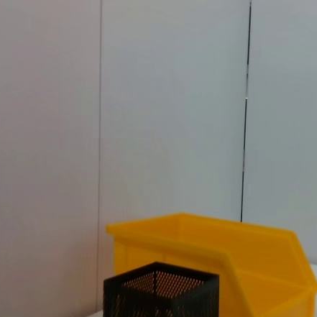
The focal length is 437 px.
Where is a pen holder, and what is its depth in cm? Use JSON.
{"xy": [161, 301], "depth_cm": 32.4}
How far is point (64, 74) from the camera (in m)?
0.52
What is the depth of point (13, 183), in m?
0.47
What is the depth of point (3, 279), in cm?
47.0
